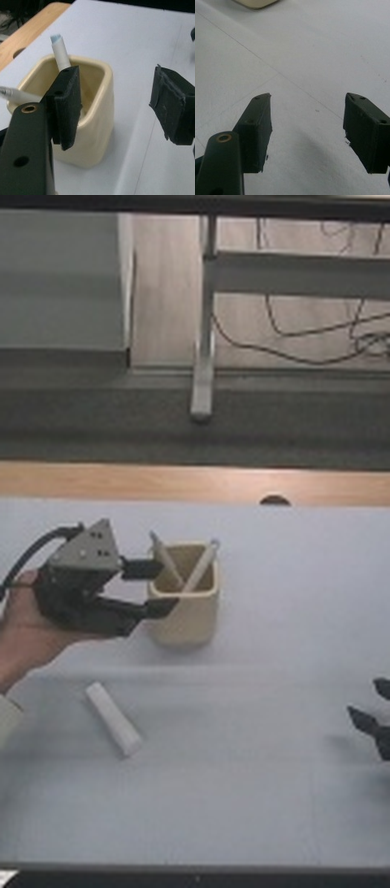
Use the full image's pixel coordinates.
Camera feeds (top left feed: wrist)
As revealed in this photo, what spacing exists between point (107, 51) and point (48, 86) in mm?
192

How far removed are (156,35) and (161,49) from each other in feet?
0.164

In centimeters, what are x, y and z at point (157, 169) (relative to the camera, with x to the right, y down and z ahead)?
(7.2, 8.7, 21.0)

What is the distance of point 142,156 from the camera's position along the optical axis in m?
0.221

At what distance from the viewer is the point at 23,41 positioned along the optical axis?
1.444 ft

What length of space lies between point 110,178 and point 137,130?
0.242 feet

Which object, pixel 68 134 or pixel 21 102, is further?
pixel 21 102

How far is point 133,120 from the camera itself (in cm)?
25.4

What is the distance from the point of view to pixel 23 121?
0.071m

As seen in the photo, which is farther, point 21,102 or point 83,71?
point 83,71

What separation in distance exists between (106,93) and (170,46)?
0.840 feet

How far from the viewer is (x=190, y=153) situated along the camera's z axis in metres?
0.217

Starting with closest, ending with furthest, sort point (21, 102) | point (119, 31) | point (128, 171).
point (21, 102) < point (128, 171) < point (119, 31)

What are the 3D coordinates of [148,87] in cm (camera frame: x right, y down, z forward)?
(8.4, -1.7, 29.0)

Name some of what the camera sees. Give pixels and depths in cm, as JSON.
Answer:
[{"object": "cup", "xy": [95, 122], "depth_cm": 14.7}]

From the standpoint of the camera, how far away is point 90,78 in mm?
193

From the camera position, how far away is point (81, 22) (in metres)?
0.435

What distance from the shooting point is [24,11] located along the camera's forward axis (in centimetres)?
166.0
